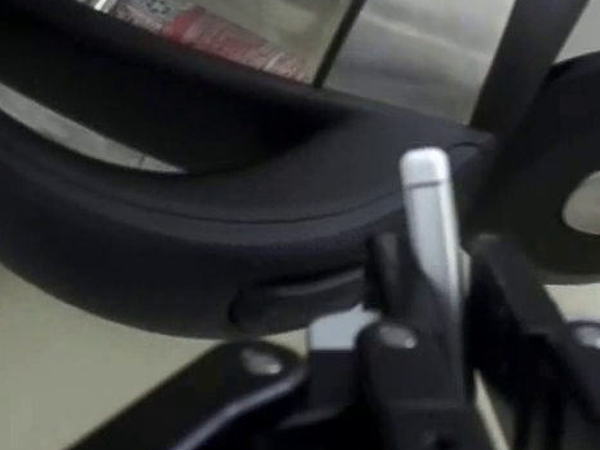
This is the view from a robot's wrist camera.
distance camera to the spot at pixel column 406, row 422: 4.0 inches
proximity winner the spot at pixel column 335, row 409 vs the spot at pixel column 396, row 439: The spot at pixel column 396, row 439
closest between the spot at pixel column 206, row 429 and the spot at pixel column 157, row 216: The spot at pixel column 206, row 429
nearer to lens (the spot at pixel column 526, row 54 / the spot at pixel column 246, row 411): The spot at pixel column 246, row 411
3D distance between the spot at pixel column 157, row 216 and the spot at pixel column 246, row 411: 3.7 inches
